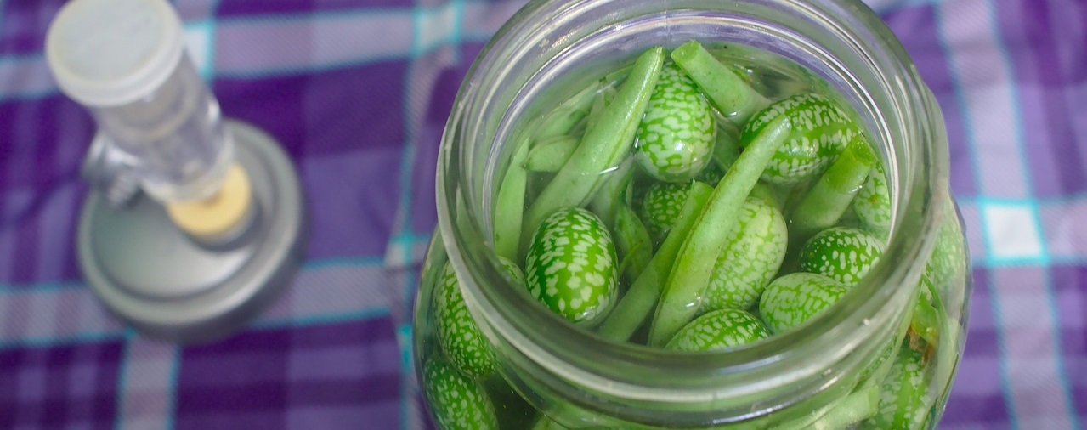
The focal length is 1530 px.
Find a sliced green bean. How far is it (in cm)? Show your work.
Location: (712, 234)
Edges: (651, 343), (779, 117)
Apparent size = √((779 − 651)² + (343 − 117)²) = 260 px
Actual size ≈ 4.7 cm
Distance from the camera = focal length × actual size ÷ apparent size = 1530 × 4.7 ÷ 260 = 27.7 cm
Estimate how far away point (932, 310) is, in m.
0.298
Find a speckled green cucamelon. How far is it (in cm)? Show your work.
Location: (464, 325)
Edges: (451, 266), (466, 374)
Apparent size = √((466 − 451)² + (374 − 266)²) = 109 px
Actual size ≈ 2.1 cm
Distance from the camera = focal length × actual size ÷ apparent size = 1530 × 2.1 ÷ 109 = 29.5 cm
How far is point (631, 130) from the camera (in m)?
0.288
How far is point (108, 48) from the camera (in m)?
0.399
